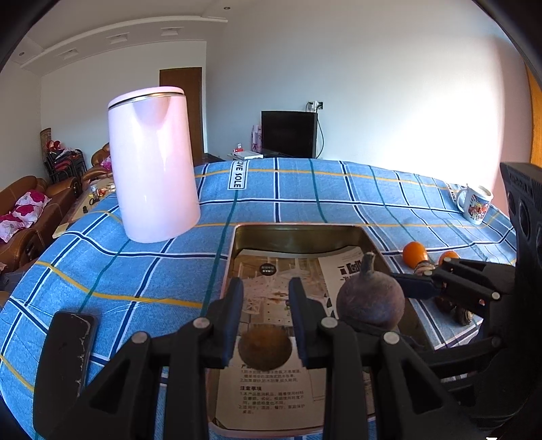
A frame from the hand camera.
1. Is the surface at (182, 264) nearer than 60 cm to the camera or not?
yes
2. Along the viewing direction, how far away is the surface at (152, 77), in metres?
2.689 m
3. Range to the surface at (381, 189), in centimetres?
41.6 cm
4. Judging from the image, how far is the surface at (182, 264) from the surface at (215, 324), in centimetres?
17.3 cm
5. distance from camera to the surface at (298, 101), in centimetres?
169.7 cm
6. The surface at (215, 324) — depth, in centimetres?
7.8 cm
